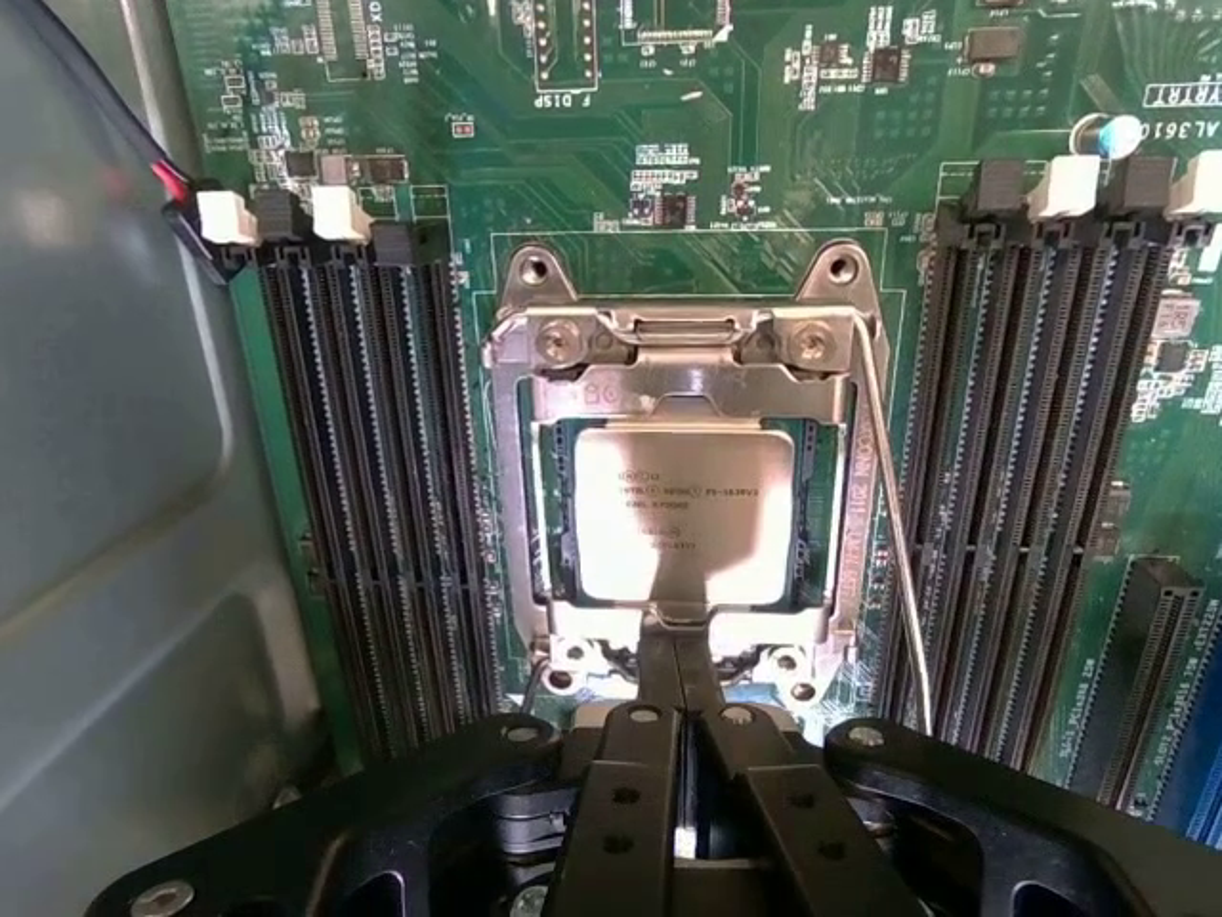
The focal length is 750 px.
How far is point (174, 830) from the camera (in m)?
0.15
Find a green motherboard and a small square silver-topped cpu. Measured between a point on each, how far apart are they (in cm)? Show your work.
Green motherboard: at (684, 144), depth: about 13.1 cm
Small square silver-topped cpu: at (680, 505), depth: about 14.9 cm
Difference in the image plane: about 6.4 cm
Depth difference = 14.9 - 13.1 = 1.8 cm
Straight-line distance = sqrt(difference in the image plane^2 + depth difference^2) = sqrt(6.4^2 + 1.8^2) = 6.6 cm
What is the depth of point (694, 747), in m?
0.11
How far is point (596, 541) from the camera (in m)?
0.15
